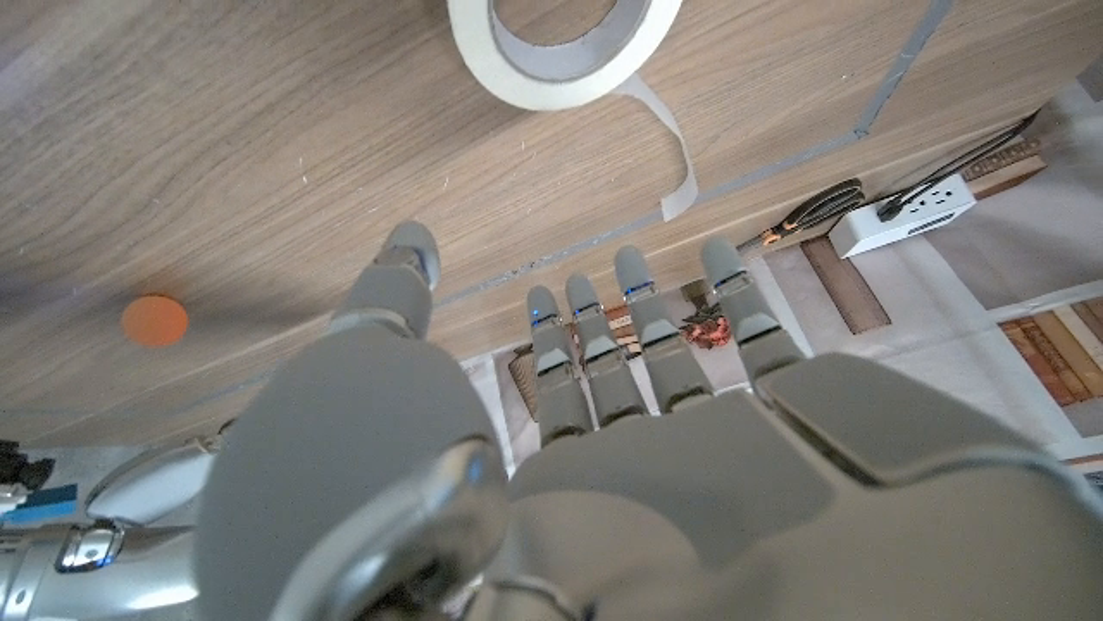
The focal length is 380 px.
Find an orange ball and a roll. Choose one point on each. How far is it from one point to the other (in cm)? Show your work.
Orange ball: at (154, 319), depth ≈ 34.8 cm
Roll: at (566, 40), depth ≈ 22.0 cm
Gap in the image plane ≈ 39.4 cm
Depth gap = 34.8 - 22.0 = 12.8 cm
Total distance = sqrt(gap in the image plane^2 + depth gap^2) = sqrt(39.4^2 + 12.8^2) = 41.4 cm
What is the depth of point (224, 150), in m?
0.23
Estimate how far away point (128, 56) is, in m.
0.18
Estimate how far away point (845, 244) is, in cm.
57.4
